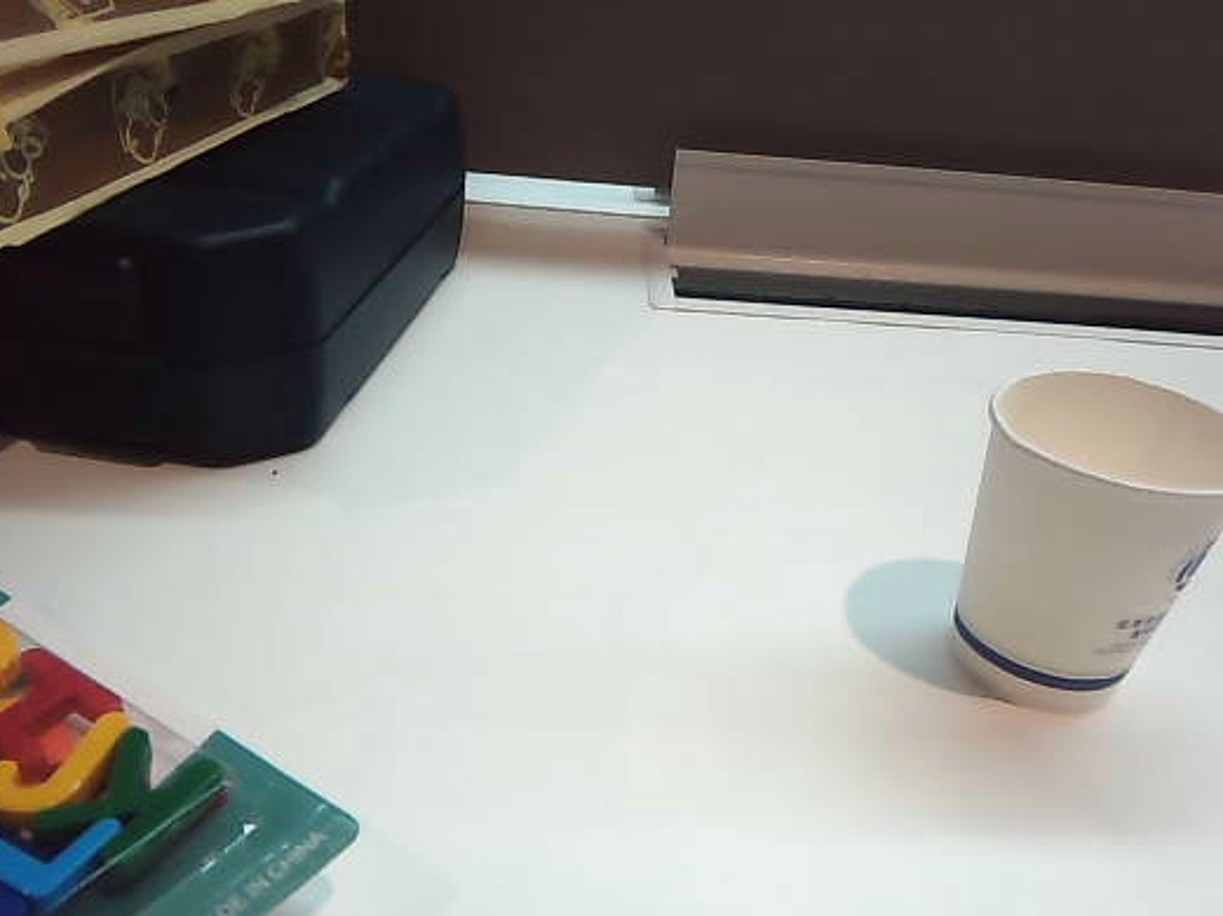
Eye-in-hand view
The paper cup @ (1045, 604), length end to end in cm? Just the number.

10.1

